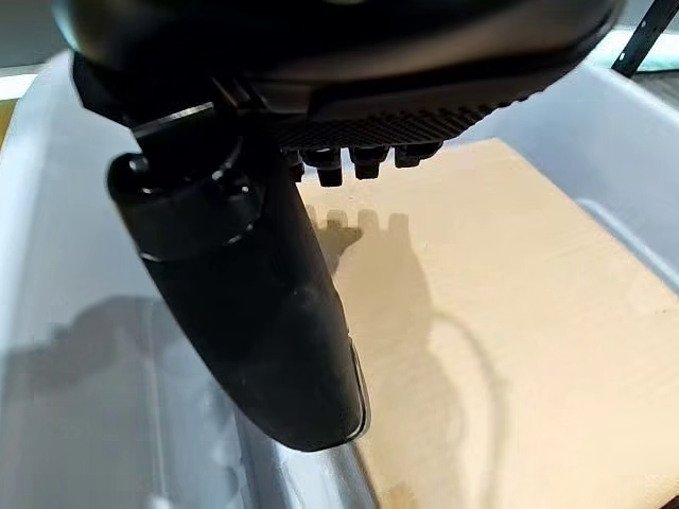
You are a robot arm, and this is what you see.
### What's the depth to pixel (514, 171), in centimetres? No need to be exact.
29 cm.

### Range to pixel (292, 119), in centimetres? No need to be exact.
6 cm.

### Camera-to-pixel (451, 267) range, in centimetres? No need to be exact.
22 cm.

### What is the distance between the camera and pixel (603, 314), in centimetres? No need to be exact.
20 cm.

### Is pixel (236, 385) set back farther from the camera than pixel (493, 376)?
Nope.

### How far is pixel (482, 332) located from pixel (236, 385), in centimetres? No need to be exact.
16 cm.

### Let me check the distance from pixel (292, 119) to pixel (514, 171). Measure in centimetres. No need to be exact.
29 cm.

